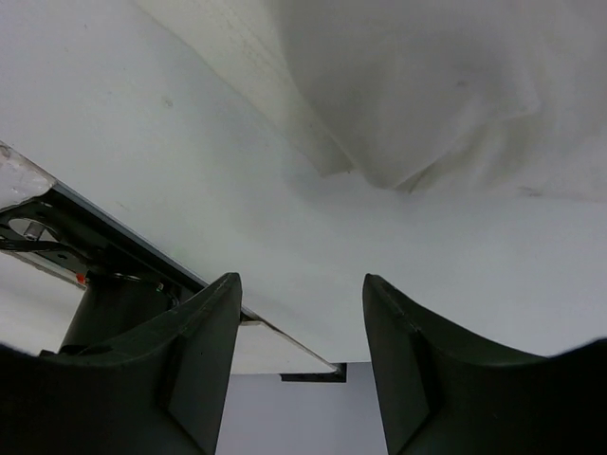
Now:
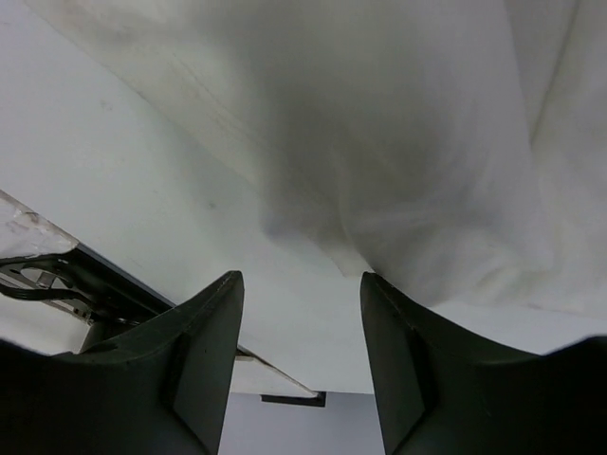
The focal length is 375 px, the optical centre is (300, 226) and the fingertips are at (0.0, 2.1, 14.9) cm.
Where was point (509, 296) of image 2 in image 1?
[499, 174]
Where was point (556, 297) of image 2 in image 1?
[553, 170]
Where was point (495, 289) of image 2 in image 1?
[483, 166]
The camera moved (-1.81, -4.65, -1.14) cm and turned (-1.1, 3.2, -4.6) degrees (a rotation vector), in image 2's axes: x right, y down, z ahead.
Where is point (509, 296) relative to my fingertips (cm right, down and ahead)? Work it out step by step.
In image 1: (499, 174)
Lens distortion: small
With the camera's turn undone = (499, 174) rotated by (1.1, -3.2, 4.6) degrees = (477, 183)
Parallax in y = 183 − 296 = -113 px
Pixels from centre = 183 − 226 = -43 px
Depth = (focal length × move down − pixels from centre × move ahead) / parallax = (375 × (-4.65) − (-43) × (-1.14)) / (-113) = (-1743.75 − 49.02) / (-113) = -1792.77 / (-113) = 15.9 cm
Right of the camera = (x − centre x) × depth / focal length = (509 − 300) × 15.9 / 375 = 8.9 cm
Down from the camera = (y − centre y) × depth / focal length = (296 − 226) × 15.9 / 375 = 3.0 cm
From the fingertips = (right, down, depth) − fingertips = (8.9, 3.0, 15.9) − (0.0, 2.1, 14.9) = (8.9, 0.9, 1.0) cm
Would closing now pinch that exact spot? no
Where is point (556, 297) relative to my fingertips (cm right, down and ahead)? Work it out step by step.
In image 1: (553, 170)
Lens distortion: small
With the camera's turn undone = (553, 170) rotated by (1.1, -3.2, 4.6) degrees = (528, 184)
Parallax in y = 184 − 297 = -113 px
Pixels from centre = 184 − 226 = -42 px
Depth = (focal length × move down − pixels from centre × move ahead) / parallax = (375 × (-4.65) − (-42) × (-1.14)) / (-113) = (-1743.75 − 47.88) / (-113) = -1791.63 / (-113) = 15.9 cm
Right of the camera ≈ 11.1 cm
Down from the camera ≈ 3.0 cm
From the fingertips = (right, down, depth) − fingertips = (11.1, 3.0, 15.9) − (0.0, 2.1, 14.9) = (11.1, 0.9, 1.0) cm
Would closing now pinch that exact spot? no
